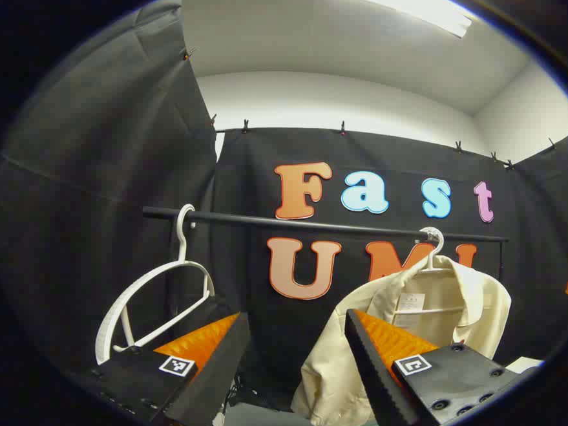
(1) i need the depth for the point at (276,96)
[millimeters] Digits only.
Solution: 1559
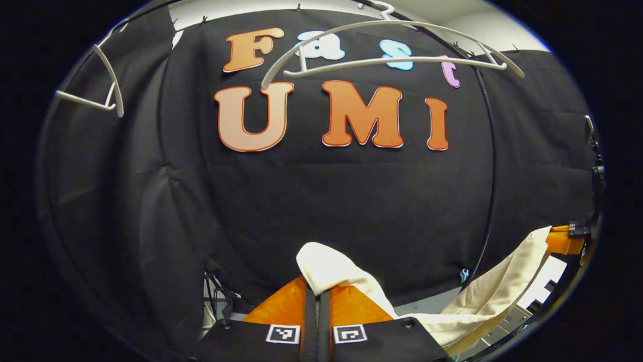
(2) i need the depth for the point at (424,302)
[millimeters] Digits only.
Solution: 880
